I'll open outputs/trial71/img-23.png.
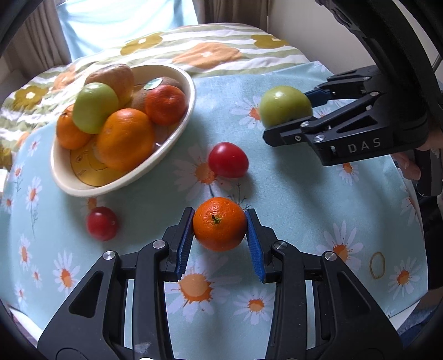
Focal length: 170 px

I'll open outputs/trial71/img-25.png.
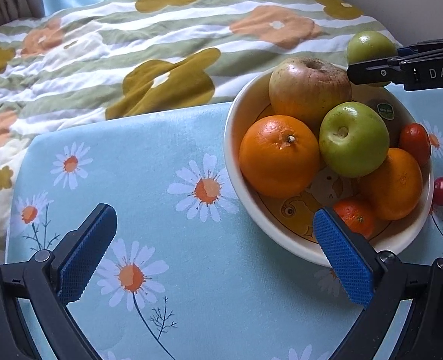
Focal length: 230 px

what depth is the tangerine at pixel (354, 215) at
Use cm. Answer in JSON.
{"result_cm": 14.2}
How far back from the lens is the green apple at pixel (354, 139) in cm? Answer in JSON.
{"result_cm": 12.9}
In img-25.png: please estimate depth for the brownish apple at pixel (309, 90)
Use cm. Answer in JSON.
{"result_cm": 15.4}
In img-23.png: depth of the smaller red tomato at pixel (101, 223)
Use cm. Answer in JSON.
{"result_cm": 11.2}
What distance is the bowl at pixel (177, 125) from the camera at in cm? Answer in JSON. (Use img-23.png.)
{"result_cm": 14.3}
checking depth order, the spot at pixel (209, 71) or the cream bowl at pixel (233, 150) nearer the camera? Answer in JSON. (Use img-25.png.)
{"result": "cream bowl at pixel (233, 150)"}
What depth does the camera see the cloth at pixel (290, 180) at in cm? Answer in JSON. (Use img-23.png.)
{"result_cm": 15.5}
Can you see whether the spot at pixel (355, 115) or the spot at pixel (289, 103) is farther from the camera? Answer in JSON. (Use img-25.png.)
{"result": "spot at pixel (289, 103)"}
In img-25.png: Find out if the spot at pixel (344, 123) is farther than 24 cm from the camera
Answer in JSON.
{"result": false}
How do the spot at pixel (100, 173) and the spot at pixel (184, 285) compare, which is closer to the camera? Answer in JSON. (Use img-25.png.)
{"result": "spot at pixel (184, 285)"}
